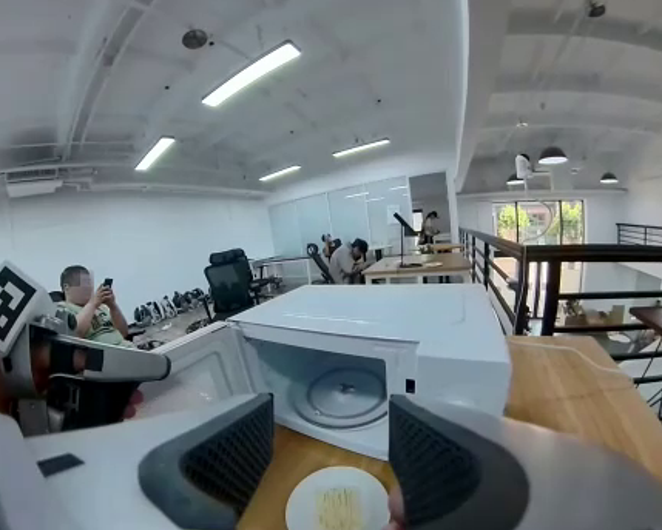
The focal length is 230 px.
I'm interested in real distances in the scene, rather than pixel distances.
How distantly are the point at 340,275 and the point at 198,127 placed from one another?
3755mm

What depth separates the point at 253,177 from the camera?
6.03m

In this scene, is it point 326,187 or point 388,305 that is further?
point 326,187

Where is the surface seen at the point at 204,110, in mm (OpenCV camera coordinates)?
(-2070, -2598, 3239)

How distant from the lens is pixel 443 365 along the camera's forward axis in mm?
207

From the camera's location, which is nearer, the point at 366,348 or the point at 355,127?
the point at 366,348

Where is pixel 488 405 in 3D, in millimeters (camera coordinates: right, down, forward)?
(163, 143, 186)

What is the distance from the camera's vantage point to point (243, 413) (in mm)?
70

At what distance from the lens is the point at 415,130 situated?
4.58 metres

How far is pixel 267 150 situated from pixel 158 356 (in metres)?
5.99

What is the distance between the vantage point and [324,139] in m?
5.05

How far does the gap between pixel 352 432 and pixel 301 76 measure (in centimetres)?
405.7

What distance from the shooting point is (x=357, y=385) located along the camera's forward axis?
1.575 feet

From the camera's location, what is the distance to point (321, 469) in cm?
31.7

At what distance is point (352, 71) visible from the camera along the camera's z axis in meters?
2.94

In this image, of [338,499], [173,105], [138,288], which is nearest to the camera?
[338,499]

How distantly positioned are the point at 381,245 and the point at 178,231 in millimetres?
4647

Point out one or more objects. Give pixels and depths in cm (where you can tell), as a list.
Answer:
- open white microwave (378, 342): 27.2 cm
- little pale food (337, 510)
